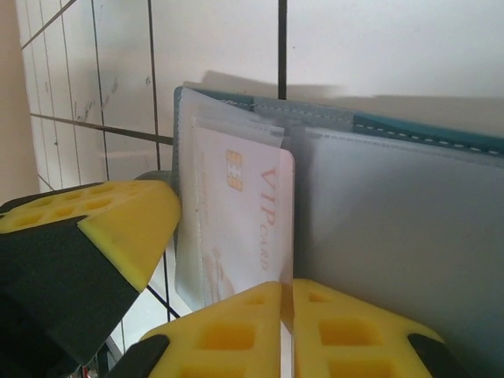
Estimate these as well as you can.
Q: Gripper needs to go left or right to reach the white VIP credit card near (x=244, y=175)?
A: left
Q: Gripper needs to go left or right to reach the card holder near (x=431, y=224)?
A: right
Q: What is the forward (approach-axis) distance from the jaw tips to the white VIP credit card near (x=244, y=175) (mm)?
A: 21
